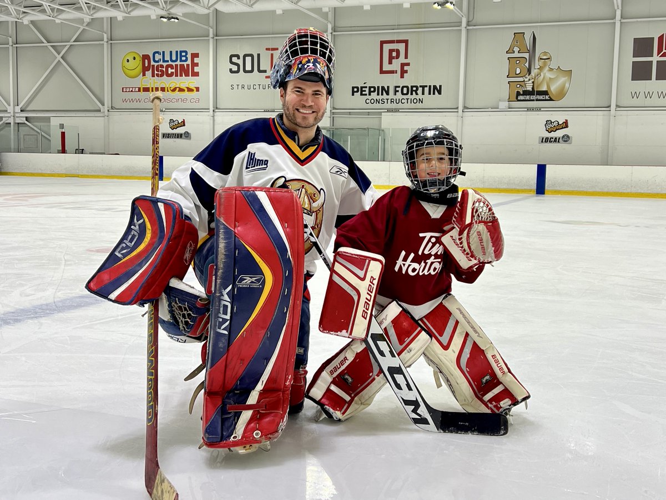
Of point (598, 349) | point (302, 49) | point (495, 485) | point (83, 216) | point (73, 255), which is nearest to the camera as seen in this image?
point (495, 485)

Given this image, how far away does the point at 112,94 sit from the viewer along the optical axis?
56.9 feet

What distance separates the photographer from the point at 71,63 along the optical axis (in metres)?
17.5

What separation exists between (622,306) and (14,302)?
2.71 metres

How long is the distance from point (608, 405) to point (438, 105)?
13.7 m

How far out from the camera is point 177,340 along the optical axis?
5.06 feet

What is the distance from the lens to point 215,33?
16266 millimetres

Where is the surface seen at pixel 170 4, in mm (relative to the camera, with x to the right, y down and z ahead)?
(-3687, -5578, 14828)

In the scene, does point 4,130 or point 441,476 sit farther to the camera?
point 4,130

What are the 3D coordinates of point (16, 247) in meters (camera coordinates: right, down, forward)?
(-2.12, -0.02, 4.38)

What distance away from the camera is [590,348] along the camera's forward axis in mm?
2338

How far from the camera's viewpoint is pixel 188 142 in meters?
16.6

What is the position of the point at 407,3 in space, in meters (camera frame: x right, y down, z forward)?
(1.56, -5.21, 13.78)

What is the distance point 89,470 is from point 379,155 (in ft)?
39.1

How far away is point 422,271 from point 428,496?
0.64 m

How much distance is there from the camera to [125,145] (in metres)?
17.2

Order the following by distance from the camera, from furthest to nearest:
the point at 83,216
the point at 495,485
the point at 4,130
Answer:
1. the point at 4,130
2. the point at 83,216
3. the point at 495,485

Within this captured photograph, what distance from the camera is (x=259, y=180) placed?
5.57 ft

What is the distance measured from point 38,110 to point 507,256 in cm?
1661

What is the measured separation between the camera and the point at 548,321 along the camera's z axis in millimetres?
2727

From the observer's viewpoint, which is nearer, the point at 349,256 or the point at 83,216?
the point at 349,256

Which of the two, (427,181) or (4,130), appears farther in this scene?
(4,130)

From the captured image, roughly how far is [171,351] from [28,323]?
2.18ft
